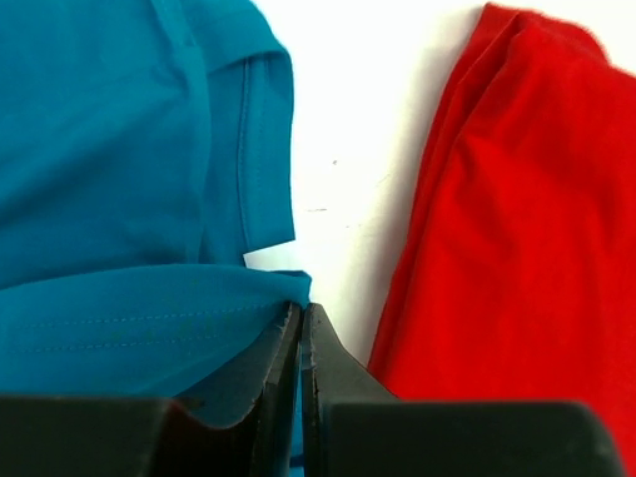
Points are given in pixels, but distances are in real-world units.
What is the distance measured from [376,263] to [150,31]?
0.133 m

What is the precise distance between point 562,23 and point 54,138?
0.749 feet

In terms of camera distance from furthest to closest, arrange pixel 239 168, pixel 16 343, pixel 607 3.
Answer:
pixel 607 3
pixel 239 168
pixel 16 343

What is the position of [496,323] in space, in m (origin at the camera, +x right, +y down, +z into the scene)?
(0.077, 0.037, 0.208)

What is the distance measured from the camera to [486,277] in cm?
20.7

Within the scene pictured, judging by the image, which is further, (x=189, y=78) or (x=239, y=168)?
(x=239, y=168)

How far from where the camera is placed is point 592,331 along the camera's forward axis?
0.223 meters

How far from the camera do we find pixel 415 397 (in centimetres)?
20.2

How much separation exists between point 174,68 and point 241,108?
0.032 m

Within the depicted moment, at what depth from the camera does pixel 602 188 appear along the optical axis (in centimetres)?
21.3

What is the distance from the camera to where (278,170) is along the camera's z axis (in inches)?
8.14

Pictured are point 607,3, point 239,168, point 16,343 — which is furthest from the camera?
point 607,3

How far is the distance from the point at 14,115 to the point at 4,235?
0.041m

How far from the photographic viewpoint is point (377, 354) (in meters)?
0.217

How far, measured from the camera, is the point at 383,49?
227 mm

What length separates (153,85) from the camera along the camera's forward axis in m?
0.173

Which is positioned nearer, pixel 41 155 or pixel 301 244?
pixel 41 155

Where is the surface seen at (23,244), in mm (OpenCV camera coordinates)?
(-103, 2, 171)

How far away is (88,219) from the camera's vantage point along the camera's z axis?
0.579 ft

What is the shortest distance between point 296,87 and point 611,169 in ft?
0.463

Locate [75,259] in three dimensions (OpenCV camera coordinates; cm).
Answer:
(-8.7, 0.8, 17.7)

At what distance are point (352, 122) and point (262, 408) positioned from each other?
17.1 cm

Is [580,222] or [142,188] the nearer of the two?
[142,188]
